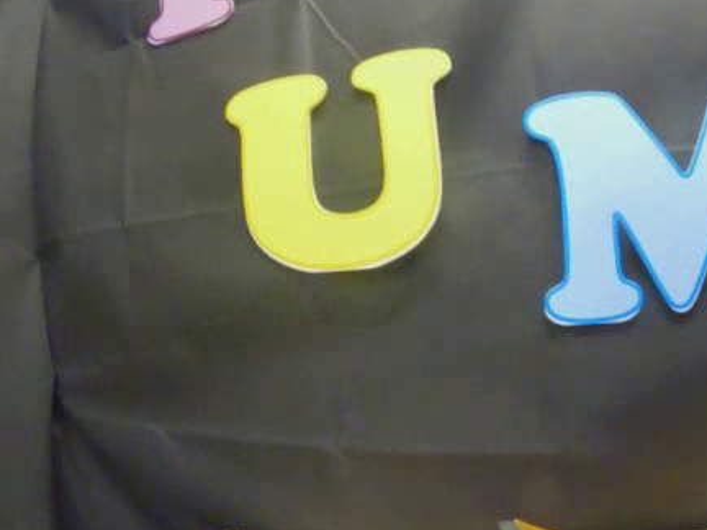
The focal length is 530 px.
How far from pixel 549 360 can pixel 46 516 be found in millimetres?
1067

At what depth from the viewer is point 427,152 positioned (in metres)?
0.708

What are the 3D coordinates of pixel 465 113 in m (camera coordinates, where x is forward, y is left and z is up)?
(0.695, -0.155, 0.243)

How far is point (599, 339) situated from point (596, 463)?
19.2 cm

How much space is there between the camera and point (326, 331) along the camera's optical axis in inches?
28.97

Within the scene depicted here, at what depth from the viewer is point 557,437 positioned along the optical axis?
61.3cm

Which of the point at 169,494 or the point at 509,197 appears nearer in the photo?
the point at 509,197

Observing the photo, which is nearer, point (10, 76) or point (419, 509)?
point (419, 509)

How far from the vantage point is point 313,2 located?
81.1 cm

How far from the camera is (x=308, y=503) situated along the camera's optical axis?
0.734 meters

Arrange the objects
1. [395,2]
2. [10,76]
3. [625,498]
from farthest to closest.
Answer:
[10,76] → [395,2] → [625,498]

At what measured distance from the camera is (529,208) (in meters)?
0.649

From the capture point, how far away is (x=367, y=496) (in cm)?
70.3

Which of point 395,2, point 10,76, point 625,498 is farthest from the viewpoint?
point 10,76

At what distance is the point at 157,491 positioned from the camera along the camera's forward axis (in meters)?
0.835

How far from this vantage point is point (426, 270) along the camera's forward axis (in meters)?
0.692

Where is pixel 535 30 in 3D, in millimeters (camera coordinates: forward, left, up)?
(647, -256, 385)

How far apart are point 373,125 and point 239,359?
453 mm

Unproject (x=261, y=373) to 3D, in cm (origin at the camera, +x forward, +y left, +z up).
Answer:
(77.0, 14.1, -18.6)

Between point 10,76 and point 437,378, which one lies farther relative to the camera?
point 10,76

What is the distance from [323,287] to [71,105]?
757 millimetres

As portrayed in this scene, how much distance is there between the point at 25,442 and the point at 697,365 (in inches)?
48.12

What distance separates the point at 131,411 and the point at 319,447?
0.379 m
